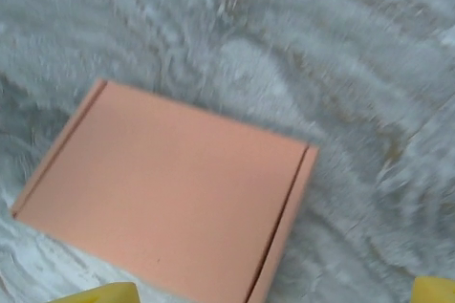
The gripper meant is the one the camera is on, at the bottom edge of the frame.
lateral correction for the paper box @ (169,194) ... Left
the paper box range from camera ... 21.0 centimeters
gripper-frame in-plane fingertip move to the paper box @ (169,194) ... 5.7 centimeters left and 3.7 centimeters down
